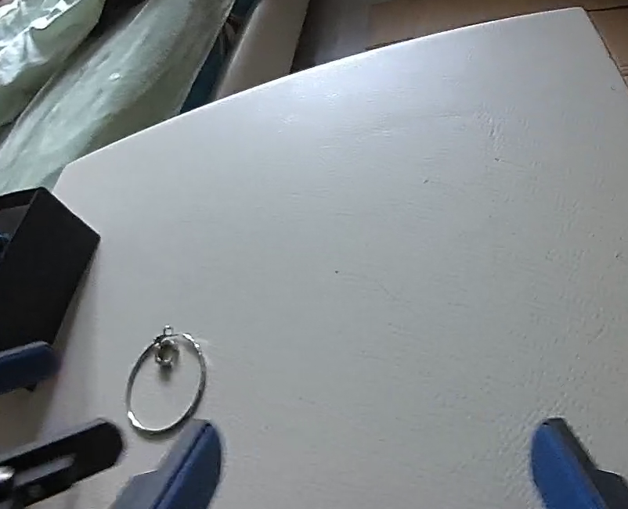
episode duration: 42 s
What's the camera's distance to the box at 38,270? Around 26.5 centimeters.
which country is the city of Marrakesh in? Marrakesh is in Morocco.
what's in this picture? A wrist or gripper camera view of a white tabletop with a silver ring-shaped piece of jewellery, a dark box at the left, and blue-and-black gripper parts at the edges.
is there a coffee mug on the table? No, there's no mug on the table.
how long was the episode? 42 s
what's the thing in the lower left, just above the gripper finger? It's a thin silver hoop with a small ring-like charm, like a bangle.
